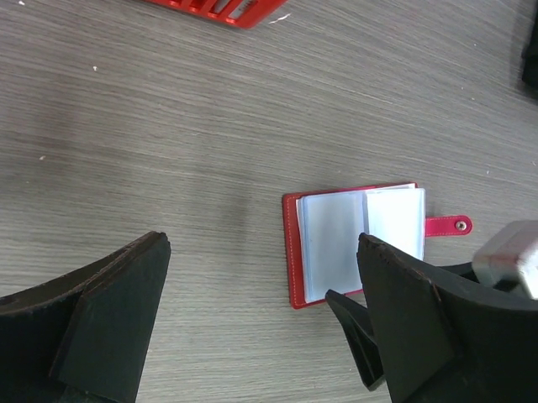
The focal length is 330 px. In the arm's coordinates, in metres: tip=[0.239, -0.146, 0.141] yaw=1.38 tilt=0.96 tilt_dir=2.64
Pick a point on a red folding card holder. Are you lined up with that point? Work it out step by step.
Red folding card holder: at (450, 226)
Where the gripper would land if lowered vertically: (200, 228)
Error right in the image ≈ 0.258 m
Error up in the image ≈ -0.001 m
Image right, in the arm's axes = (cos(yaw), sin(yaw)) = (cos(1.38), sin(1.38)) = (0.190, 0.982)
Image up, in the arm's axes = (-sin(yaw), cos(yaw)) = (-0.982, 0.190)
Move = error right × image right + error up × image up = 0.258 × (0.190, 0.982) + (-0.001) × (-0.982, 0.190) = (0.050, 0.253) m
Target = tip + move = (0.239, -0.146) + (0.050, 0.253) = (0.289, 0.107) m
Distance to move = √(0.050² + 0.253²) = 0.258 m
Lined up (within 0.02 m)? 0.258 ≥ 0.02, so no
